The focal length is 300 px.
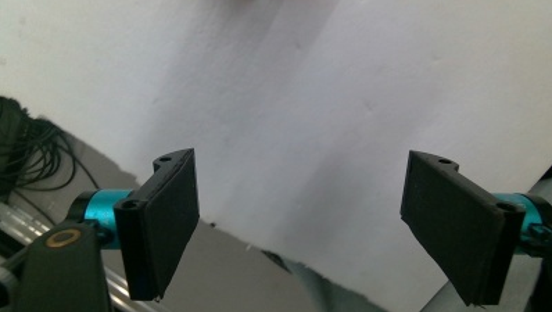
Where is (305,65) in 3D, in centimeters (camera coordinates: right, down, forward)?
(1.4, -4.2, 14.0)

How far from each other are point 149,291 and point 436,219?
78 mm

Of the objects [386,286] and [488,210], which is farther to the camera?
[386,286]

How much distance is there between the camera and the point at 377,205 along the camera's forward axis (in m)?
0.15

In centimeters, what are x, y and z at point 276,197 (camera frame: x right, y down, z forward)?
(0.0, 2.1, 15.4)

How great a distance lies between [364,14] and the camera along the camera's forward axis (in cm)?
13.2

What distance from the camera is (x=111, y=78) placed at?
153 millimetres

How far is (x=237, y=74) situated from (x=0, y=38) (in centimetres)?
13.2

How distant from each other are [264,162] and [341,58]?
61mm

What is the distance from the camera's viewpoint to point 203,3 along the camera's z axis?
14.0 cm

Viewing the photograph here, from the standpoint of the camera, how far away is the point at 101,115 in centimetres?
15.7

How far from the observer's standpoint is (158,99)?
15.2 centimetres

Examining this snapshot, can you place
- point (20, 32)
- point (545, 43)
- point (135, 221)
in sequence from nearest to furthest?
1. point (135, 221)
2. point (545, 43)
3. point (20, 32)

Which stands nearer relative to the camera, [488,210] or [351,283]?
[488,210]

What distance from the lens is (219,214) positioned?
160 millimetres

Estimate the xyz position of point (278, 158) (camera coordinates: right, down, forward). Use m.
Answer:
(0.001, 0.001, 0.150)

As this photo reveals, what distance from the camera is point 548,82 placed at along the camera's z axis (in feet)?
0.42

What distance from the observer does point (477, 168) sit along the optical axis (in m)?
0.14

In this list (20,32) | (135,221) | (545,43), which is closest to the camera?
(135,221)

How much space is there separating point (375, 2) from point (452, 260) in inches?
4.24

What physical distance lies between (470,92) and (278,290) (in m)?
0.58

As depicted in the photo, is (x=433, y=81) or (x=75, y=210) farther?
(x=433, y=81)

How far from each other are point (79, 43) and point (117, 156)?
0.06 m
